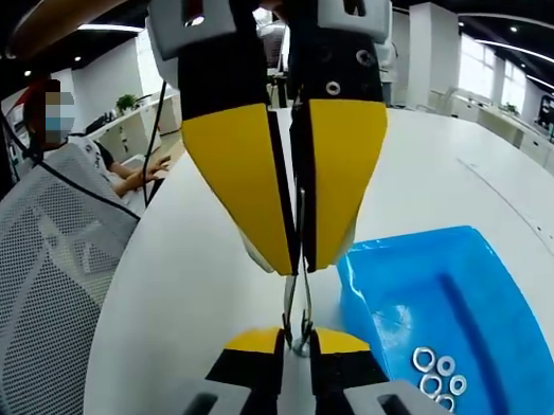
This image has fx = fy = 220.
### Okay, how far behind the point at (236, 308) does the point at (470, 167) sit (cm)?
16.0

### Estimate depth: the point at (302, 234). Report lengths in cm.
6.3

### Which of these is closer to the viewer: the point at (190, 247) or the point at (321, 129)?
point at (321, 129)

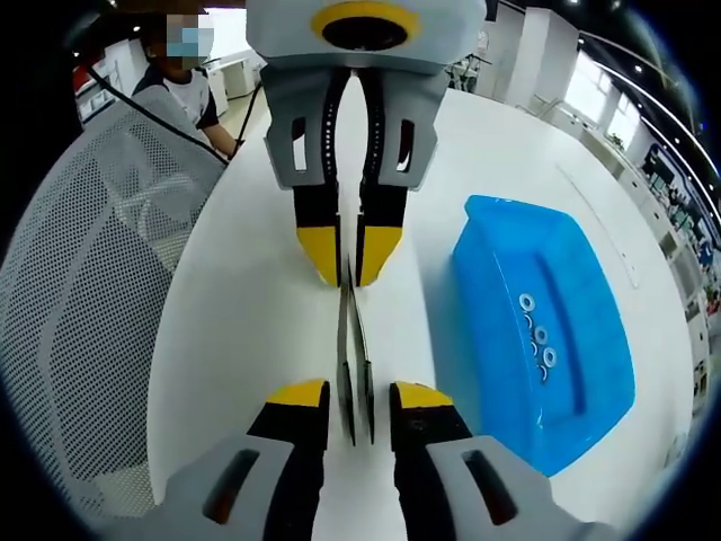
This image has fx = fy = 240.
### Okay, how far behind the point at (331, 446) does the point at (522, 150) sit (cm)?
22.5

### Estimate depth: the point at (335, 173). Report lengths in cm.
10.8

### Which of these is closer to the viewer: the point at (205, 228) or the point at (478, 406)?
point at (478, 406)

